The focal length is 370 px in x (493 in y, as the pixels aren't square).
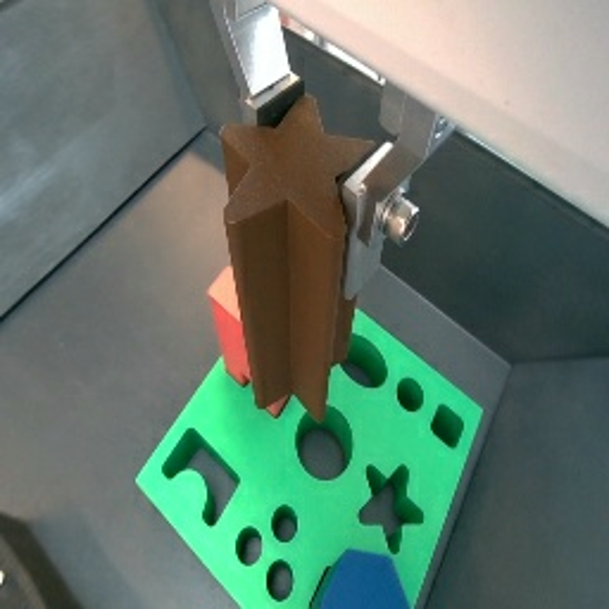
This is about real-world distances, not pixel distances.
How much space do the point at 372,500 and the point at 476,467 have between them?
0.367ft

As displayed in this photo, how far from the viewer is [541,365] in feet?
1.32

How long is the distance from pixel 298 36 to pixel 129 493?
41.4 cm

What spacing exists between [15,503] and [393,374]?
0.38m

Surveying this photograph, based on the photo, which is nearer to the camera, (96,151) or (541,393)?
(541,393)

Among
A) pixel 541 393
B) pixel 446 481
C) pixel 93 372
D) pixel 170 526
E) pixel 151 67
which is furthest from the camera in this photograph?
pixel 151 67

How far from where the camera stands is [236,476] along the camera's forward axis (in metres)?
0.34

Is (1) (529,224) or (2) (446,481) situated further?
(1) (529,224)

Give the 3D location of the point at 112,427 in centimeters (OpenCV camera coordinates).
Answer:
(-19.4, 9.7, 38.7)

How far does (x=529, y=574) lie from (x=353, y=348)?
207 millimetres

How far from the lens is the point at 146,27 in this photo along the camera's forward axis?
0.52m

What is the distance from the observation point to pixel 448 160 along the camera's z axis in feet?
1.25

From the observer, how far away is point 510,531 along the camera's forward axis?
0.32 meters

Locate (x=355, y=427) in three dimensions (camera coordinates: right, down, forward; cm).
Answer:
(5.4, 8.6, 34.5)

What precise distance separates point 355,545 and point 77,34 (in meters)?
0.56

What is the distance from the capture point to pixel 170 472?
1.126 ft

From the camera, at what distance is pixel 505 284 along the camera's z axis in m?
0.40

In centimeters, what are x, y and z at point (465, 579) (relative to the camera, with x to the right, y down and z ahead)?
(14.5, 17.9, 31.8)

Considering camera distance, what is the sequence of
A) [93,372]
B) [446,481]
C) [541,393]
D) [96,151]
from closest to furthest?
[446,481]
[541,393]
[93,372]
[96,151]

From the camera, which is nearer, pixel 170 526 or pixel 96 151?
pixel 170 526

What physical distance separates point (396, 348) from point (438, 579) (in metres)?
0.16

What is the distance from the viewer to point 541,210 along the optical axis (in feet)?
1.14

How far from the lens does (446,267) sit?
432 millimetres
